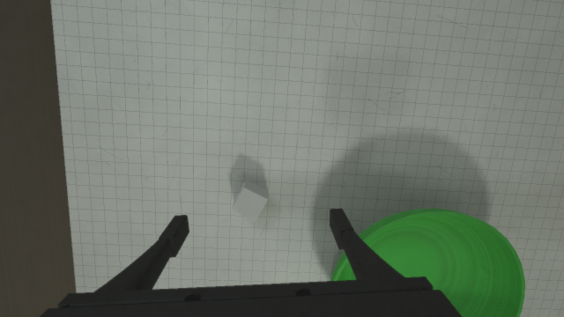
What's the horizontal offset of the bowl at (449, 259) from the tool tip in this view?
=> Right by 18.9 centimeters.
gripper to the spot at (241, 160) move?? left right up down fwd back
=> Left by 2.2 centimeters, up by 0.2 centimeters and forward by 12.4 centimeters.
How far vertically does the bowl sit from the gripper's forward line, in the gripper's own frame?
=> Down by 10.3 centimeters.
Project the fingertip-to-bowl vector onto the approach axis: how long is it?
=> Approx. 11.7 centimeters.
